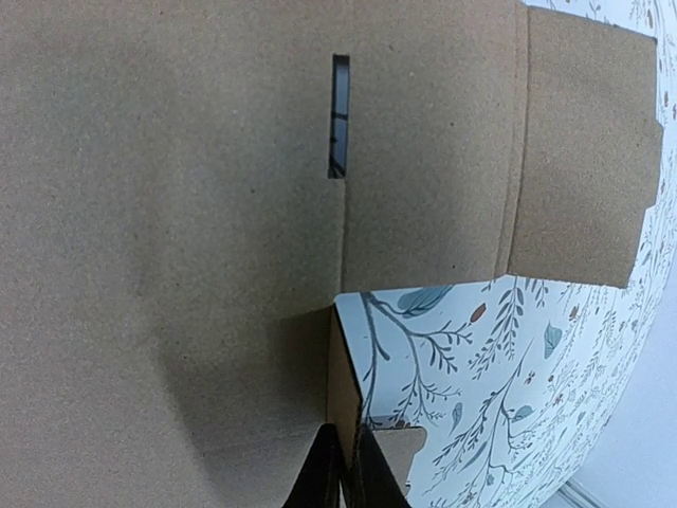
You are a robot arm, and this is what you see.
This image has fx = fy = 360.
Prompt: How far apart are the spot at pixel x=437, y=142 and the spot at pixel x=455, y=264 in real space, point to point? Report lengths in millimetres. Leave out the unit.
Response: 39

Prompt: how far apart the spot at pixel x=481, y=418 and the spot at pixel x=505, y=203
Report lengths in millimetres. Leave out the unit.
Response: 133

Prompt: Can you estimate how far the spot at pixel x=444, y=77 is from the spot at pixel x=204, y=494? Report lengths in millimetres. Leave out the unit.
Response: 162

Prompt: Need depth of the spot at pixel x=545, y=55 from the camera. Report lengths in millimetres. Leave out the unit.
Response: 93

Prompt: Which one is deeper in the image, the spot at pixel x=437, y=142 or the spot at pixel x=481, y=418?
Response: spot at pixel x=481, y=418

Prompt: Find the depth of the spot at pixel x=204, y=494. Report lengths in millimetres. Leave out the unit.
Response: 108

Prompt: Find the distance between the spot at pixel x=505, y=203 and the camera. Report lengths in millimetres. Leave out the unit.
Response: 108

